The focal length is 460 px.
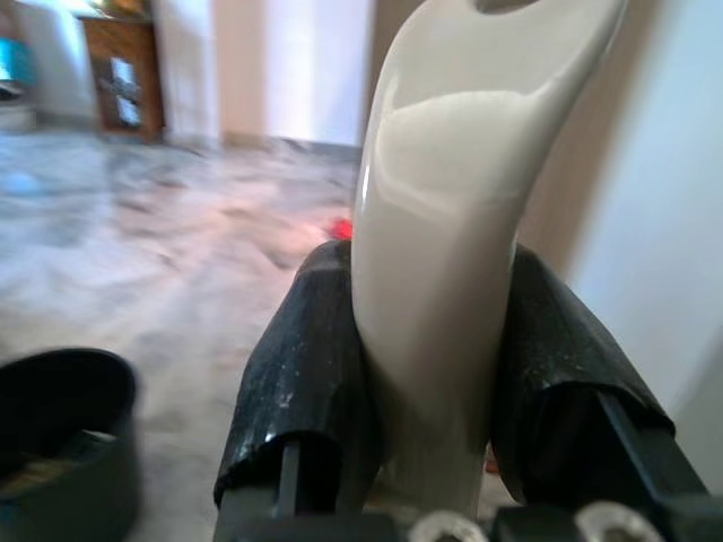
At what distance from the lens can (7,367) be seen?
0.74 meters

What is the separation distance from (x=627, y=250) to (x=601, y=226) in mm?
101

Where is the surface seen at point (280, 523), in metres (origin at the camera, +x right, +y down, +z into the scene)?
(-0.014, 0.043, 0.075)

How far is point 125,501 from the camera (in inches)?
29.50

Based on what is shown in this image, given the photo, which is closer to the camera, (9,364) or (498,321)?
(498,321)

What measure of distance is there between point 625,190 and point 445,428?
2.766ft

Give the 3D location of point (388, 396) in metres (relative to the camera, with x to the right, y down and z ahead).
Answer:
(0.003, 0.018, 0.064)

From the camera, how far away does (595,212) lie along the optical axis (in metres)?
0.86

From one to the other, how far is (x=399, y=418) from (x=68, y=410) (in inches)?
37.94

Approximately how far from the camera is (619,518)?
0.236 ft

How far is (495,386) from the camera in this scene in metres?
0.06

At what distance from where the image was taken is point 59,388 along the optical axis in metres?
0.80

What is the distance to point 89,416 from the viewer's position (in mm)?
838

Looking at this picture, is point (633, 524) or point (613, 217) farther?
point (613, 217)

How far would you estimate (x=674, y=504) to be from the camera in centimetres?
6.9

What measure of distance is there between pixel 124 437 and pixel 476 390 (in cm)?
80.4

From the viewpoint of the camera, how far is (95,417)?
0.84 m

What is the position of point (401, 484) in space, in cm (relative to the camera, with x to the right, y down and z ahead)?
(0.6, 3.3, 6.9)

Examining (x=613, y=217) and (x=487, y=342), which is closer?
(x=487, y=342)

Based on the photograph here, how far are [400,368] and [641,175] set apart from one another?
32.70 inches
